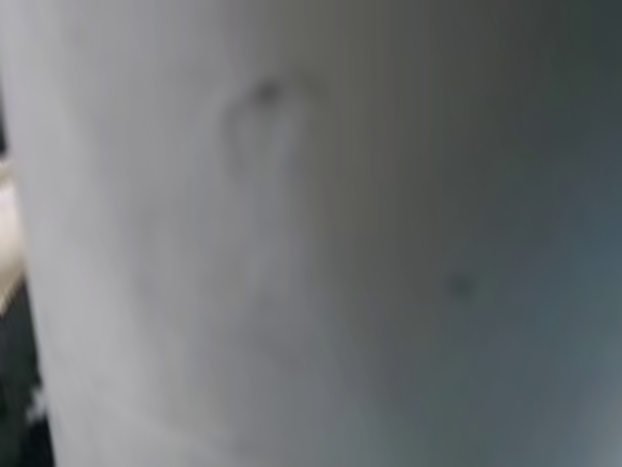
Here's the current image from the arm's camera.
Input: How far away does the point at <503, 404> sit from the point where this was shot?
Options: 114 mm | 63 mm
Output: 63 mm
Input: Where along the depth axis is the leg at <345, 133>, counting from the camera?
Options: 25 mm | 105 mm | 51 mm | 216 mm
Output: 51 mm
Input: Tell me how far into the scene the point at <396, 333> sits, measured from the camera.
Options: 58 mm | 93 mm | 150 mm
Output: 58 mm
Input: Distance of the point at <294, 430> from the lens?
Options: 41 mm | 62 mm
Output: 62 mm
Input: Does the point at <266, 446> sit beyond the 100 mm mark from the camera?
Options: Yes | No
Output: No
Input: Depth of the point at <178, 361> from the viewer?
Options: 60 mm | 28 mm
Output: 60 mm
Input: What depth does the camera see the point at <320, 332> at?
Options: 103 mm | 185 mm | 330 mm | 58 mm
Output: 58 mm
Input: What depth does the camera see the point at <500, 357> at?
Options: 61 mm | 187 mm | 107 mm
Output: 61 mm
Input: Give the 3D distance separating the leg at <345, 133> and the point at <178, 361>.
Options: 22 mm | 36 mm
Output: 22 mm
